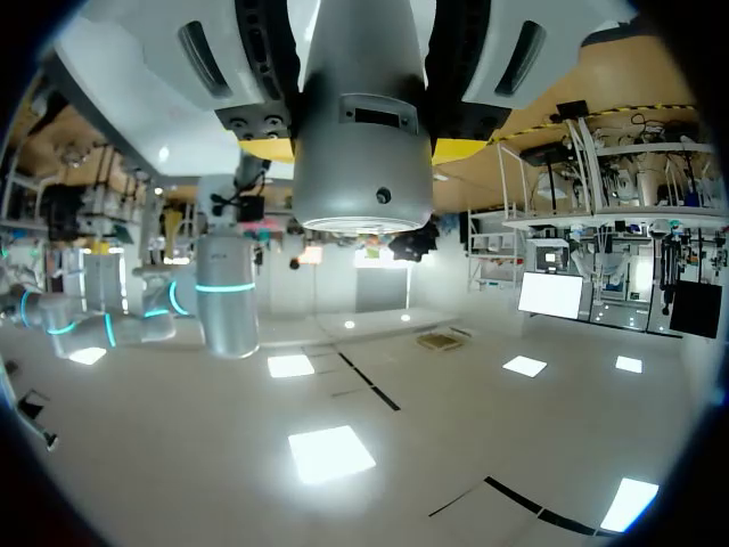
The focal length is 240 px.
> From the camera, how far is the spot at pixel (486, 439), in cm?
155 centimetres from the camera.
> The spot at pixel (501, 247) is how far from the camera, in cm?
Approximately 399 centimetres.
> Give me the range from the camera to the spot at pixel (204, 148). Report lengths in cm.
It's about 45 centimetres away.
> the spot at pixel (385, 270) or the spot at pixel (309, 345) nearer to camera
The spot at pixel (309, 345) is nearer the lens.
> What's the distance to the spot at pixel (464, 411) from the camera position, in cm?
The depth is 205 centimetres.
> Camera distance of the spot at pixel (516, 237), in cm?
Its depth is about 362 centimetres.
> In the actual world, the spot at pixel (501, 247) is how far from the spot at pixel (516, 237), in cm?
Roughly 42 centimetres.
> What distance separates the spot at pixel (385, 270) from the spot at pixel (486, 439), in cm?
That's roughly 451 centimetres.
